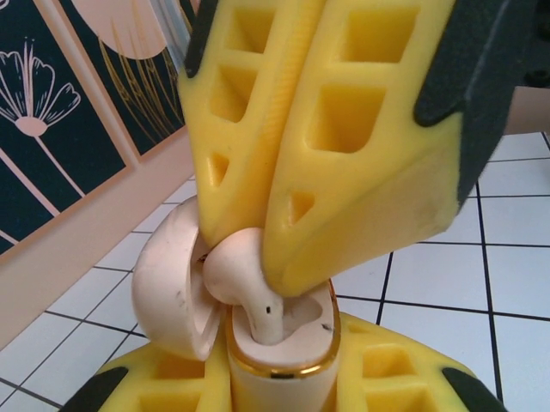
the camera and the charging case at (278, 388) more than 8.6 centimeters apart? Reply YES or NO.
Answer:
NO
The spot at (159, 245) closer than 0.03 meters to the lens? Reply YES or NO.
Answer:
NO
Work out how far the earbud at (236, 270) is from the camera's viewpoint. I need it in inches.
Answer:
2.3 inches, roughly.
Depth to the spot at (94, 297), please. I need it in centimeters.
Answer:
About 52.3 centimeters from the camera.
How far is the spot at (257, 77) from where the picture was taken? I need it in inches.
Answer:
Looks like 2.4 inches.
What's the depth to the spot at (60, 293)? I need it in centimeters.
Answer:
The camera is 55.2 centimeters from the spot at (60, 293).
